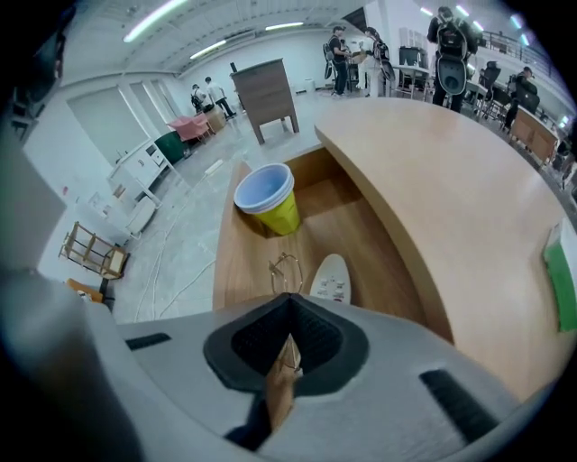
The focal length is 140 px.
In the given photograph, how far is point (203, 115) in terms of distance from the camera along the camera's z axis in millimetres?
2359

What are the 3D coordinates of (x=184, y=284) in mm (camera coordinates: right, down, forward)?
(-561, 310, 572)

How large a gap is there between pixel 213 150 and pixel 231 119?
120.97 inches

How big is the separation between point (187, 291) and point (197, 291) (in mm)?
82

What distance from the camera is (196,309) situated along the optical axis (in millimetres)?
485

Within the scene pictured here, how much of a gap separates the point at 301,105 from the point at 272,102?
196.5 cm

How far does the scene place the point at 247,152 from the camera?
131.1 cm

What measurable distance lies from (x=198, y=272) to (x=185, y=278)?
10.4 cm

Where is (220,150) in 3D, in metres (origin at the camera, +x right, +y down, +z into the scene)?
(-1.010, -1.091, 1.669)

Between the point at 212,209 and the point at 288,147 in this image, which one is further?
the point at 288,147

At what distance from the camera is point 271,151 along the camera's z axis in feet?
3.82

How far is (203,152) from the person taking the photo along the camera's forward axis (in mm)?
1984

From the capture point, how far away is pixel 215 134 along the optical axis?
2666 millimetres

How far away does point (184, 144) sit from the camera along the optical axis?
224.4cm

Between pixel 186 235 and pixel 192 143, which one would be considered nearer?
pixel 186 235

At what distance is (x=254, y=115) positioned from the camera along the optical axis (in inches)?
42.43
